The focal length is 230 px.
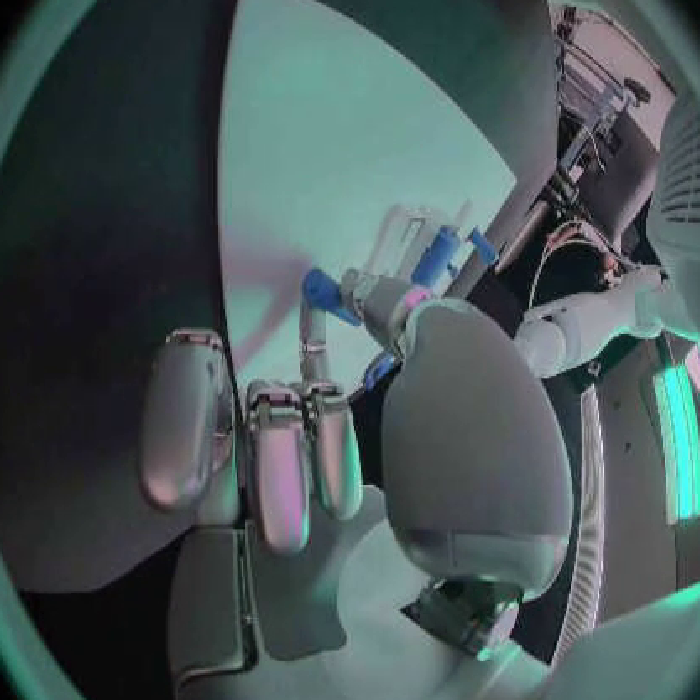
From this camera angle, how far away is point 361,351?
0.303 metres

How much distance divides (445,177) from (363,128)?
9.6 cm

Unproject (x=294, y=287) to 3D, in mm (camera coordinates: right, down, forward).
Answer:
(-33, -29, 131)

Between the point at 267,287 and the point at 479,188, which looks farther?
the point at 479,188

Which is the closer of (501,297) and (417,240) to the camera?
(417,240)

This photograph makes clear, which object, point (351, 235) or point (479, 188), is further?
point (479, 188)

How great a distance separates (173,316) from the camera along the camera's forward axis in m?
0.085

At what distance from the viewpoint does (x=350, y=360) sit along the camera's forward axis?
29.0 cm

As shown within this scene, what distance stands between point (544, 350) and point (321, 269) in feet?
1.292

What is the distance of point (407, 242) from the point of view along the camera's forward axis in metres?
0.152

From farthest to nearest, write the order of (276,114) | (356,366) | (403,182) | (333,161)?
(356,366) > (403,182) > (333,161) > (276,114)

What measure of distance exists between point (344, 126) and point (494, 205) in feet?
0.931

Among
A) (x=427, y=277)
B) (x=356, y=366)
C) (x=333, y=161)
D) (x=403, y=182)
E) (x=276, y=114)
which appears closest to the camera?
(x=276, y=114)

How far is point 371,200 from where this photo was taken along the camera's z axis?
121 millimetres

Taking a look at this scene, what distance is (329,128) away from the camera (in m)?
0.076

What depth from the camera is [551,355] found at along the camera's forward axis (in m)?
0.301

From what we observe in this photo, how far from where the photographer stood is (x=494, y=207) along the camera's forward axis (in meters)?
0.261

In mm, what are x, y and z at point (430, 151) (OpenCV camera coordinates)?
(50, -101, 118)

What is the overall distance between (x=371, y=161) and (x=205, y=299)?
0.318 ft

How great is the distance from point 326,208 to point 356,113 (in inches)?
1.58

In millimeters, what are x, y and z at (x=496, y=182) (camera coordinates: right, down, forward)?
(171, -162, 208)

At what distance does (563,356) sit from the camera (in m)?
0.298

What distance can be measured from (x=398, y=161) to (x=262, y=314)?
4.14 inches
